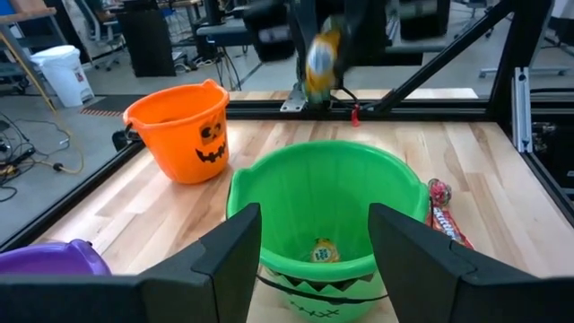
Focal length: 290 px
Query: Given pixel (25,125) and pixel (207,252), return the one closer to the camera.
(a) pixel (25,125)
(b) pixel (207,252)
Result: b
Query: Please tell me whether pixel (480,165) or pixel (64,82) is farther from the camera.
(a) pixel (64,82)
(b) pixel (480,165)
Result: a
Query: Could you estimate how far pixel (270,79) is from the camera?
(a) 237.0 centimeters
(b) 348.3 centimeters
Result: b
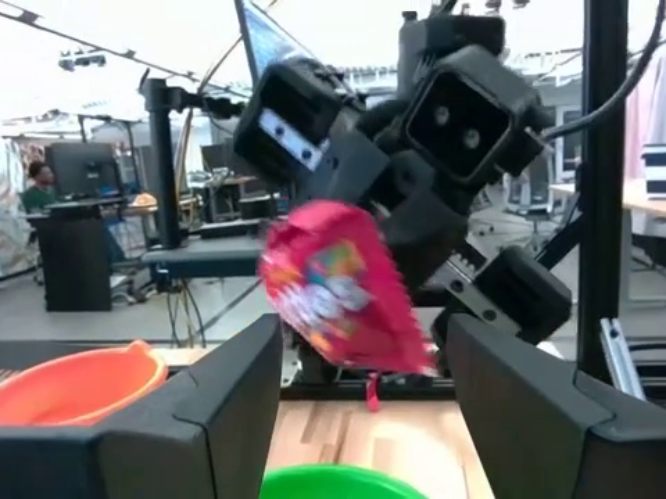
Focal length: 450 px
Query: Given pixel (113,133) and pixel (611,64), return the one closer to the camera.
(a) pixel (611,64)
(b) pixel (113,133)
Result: a
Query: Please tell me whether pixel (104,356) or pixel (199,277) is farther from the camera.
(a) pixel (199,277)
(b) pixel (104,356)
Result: a
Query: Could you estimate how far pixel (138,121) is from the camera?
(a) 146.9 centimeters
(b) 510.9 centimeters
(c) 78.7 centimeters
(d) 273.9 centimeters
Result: b
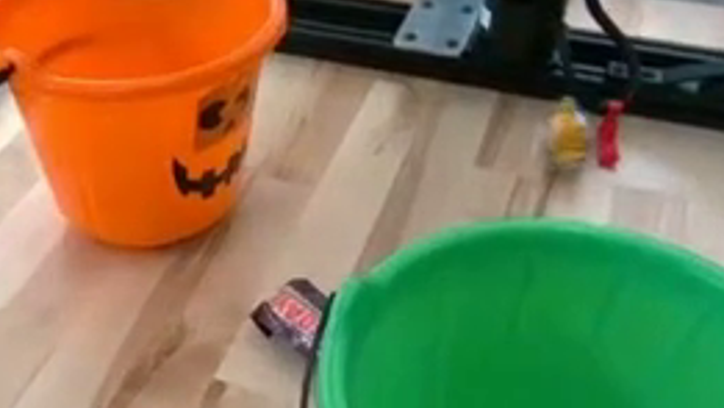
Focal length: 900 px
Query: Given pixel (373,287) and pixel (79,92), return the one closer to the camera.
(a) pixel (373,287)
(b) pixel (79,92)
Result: a
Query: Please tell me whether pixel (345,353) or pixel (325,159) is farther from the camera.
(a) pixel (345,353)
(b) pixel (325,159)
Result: b
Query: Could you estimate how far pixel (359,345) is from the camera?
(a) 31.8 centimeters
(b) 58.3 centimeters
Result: a
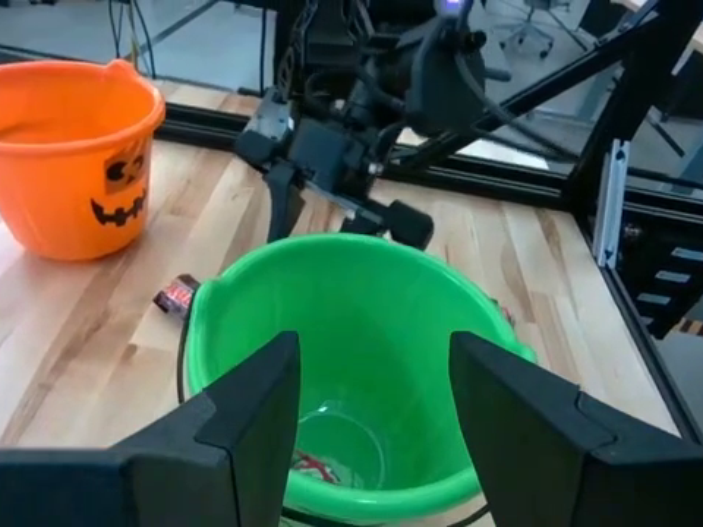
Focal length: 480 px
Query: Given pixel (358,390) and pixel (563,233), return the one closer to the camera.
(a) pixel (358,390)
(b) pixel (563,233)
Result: a
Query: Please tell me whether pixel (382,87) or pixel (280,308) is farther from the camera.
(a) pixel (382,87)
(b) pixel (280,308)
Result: a
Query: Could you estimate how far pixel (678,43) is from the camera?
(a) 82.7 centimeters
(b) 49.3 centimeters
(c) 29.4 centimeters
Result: b
